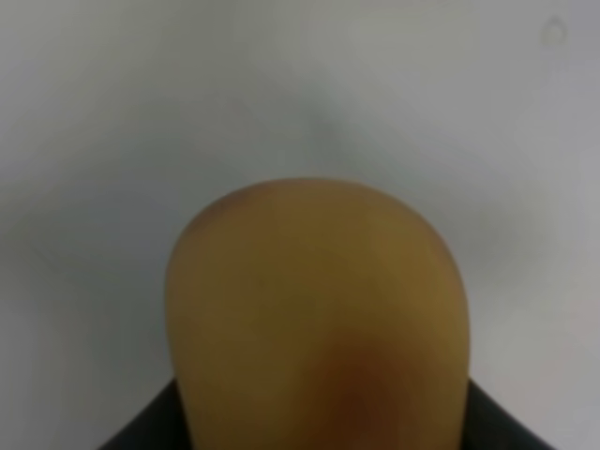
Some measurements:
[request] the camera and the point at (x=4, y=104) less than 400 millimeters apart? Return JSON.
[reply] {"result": true}
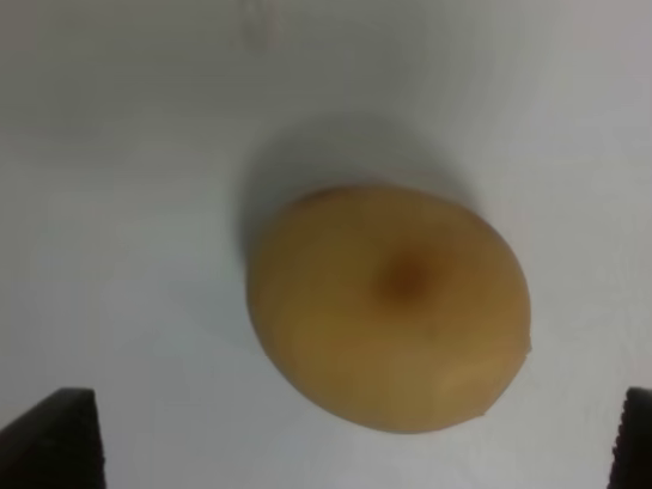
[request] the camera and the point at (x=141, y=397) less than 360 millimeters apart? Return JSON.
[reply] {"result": true}
